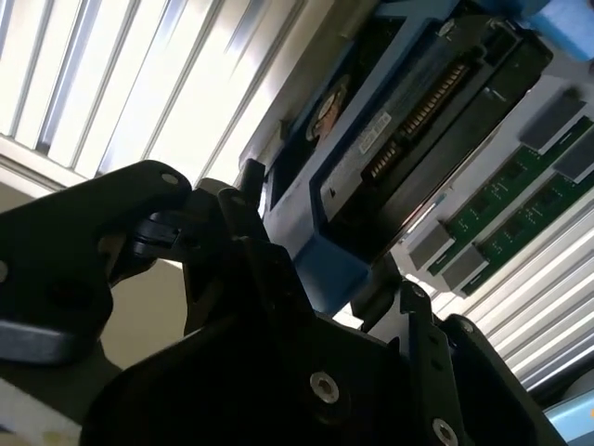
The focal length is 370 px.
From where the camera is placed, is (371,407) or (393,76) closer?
(371,407)

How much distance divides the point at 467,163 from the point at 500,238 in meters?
0.20

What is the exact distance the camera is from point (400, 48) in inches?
4.57

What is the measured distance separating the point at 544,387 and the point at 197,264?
438 millimetres

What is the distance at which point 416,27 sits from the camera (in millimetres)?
113

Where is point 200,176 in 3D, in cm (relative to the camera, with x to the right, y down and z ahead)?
(-6.8, -3.3, 26.0)

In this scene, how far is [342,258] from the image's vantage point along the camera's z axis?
105 mm

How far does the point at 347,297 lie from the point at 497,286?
0.861 ft

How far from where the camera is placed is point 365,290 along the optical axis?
0.13 m

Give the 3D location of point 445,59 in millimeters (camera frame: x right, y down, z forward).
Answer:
(37, -40, 89)

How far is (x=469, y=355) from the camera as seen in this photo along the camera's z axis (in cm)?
10.2

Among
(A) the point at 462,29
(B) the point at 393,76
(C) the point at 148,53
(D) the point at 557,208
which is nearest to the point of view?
(A) the point at 462,29

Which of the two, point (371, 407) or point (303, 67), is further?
point (303, 67)

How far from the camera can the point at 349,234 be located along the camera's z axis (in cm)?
10.5

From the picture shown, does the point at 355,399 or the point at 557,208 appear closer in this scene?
the point at 355,399

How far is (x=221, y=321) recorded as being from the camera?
78 mm

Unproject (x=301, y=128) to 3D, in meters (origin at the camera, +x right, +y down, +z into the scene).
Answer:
(0.003, -0.052, 0.206)

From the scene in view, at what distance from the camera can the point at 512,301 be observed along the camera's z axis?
0.33 m

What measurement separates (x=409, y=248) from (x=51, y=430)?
258mm

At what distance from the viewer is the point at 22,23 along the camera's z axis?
0.695 ft

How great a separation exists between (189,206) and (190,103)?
0.15 meters

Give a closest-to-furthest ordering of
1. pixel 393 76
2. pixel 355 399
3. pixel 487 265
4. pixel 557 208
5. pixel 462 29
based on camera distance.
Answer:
pixel 355 399, pixel 462 29, pixel 393 76, pixel 557 208, pixel 487 265

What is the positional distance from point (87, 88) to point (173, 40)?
6.5 cm
